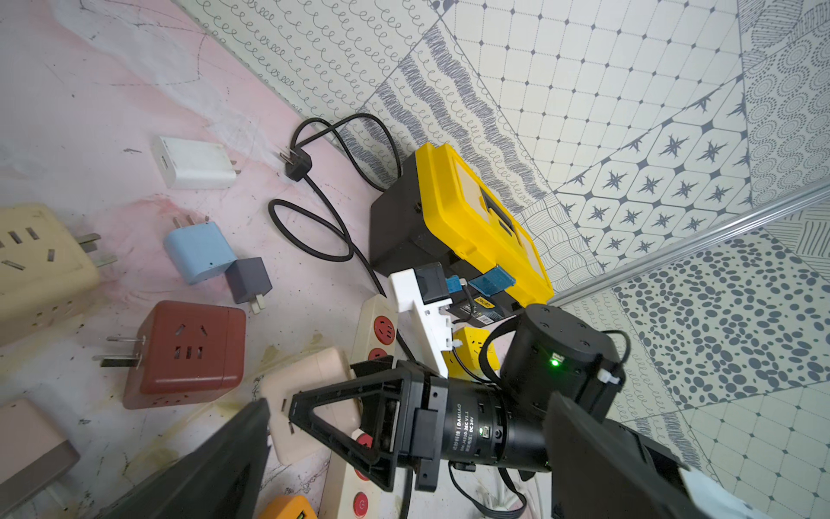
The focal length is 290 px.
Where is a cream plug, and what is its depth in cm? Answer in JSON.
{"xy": [322, 370], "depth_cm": 21.9}
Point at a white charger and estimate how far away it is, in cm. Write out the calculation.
Pixel: (193, 161)
Opposite edges: (190, 189), (195, 140)
Span in the image = sqrt((195 - 190)^2 + (189 - 140)^2) = 49 px
Actual span: about 4.9 cm
Distance from the camera = focal length * actual span / span in the image = 290 * 4.9 / 49 = 29.0 cm
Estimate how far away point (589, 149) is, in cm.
59.7
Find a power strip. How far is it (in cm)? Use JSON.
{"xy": [381, 330], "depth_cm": 38.0}
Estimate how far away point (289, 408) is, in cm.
19.7
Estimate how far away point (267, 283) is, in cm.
29.5
